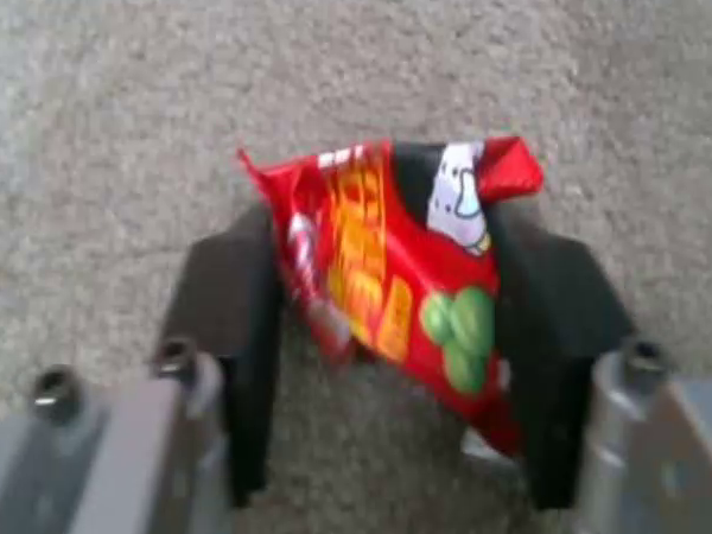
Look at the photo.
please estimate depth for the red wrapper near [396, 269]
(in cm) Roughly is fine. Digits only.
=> 11
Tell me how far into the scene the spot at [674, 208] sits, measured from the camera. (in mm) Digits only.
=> 134
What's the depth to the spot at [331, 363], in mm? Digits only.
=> 119
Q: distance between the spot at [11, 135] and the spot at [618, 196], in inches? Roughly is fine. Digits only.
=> 5
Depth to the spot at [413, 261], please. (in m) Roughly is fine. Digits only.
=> 0.11
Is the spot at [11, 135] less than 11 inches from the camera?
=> yep
